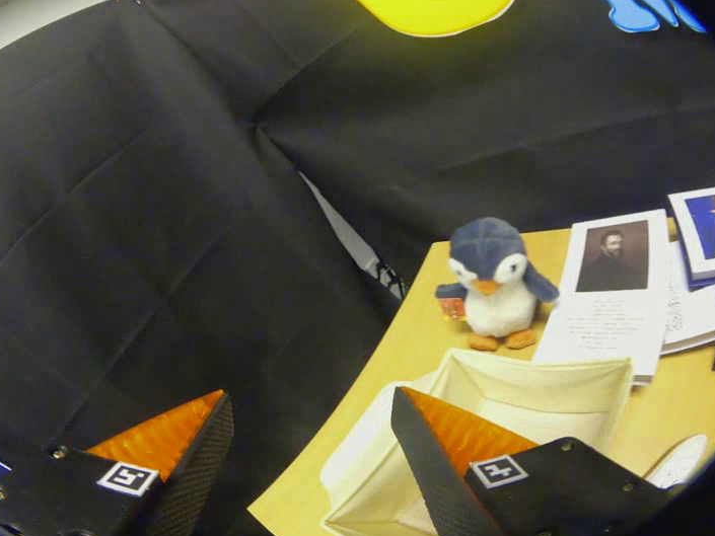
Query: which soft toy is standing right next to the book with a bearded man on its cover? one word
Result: Penguin
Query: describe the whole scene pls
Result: A light wood table has an open cream bin at the front, with a blue and white plush penguin standing behind it and books to the right. Black fabric hangs behind the table, with bits of yellow and blue graphics at the top. Two gripper fingers with orange pads and black-and-white markers reach in from the bottom.
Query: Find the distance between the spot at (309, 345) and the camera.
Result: 37.0 in.
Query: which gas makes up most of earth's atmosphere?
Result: Nitrogen
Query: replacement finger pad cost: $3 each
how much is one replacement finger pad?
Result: $3
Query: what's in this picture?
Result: A gripper with orange-padded fingers is over a wooden table holding a cream bin, a plush penguin and some books, with black fabric behind.
